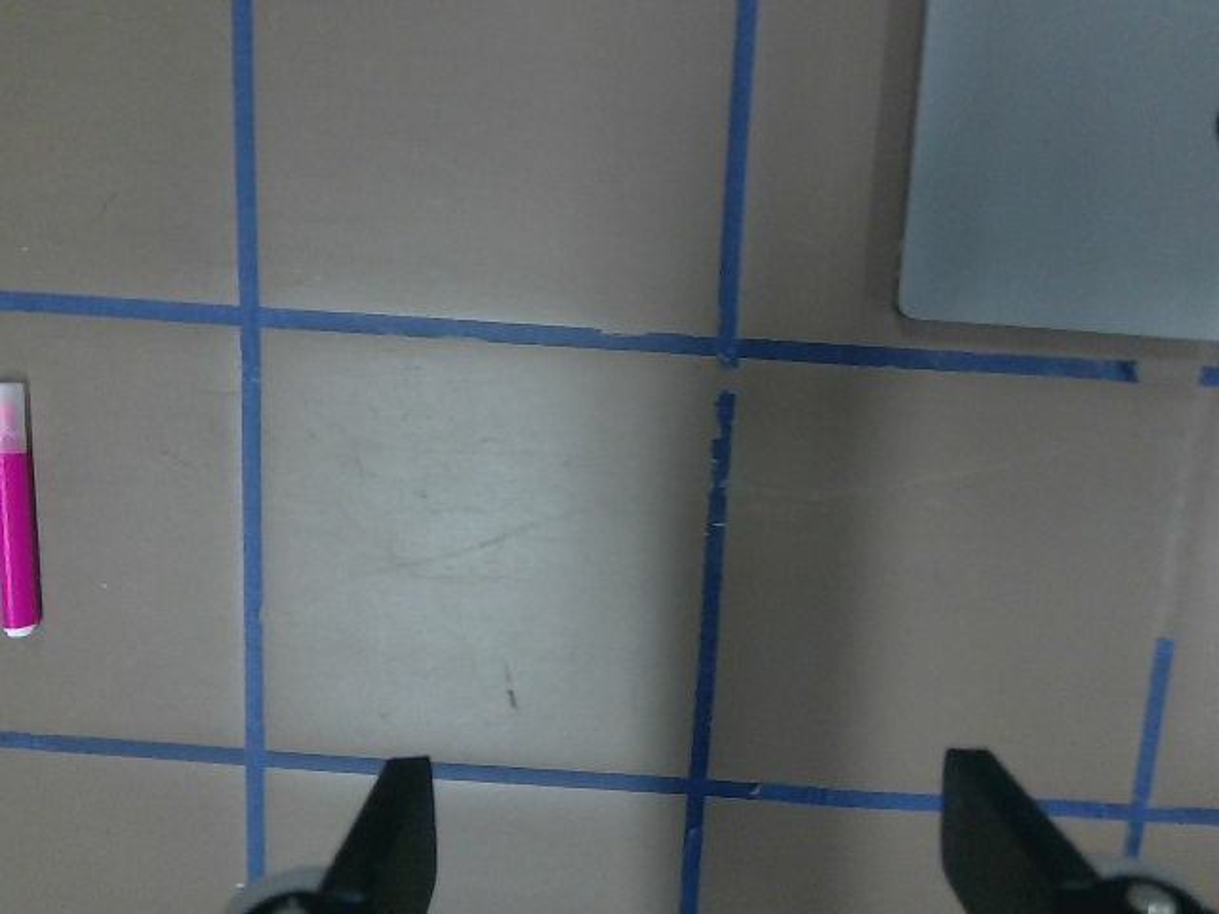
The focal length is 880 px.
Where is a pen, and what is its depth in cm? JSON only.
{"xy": [16, 507], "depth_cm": 45.6}
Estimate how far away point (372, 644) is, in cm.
47.5
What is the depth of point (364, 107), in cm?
42.7
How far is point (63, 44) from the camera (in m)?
0.42
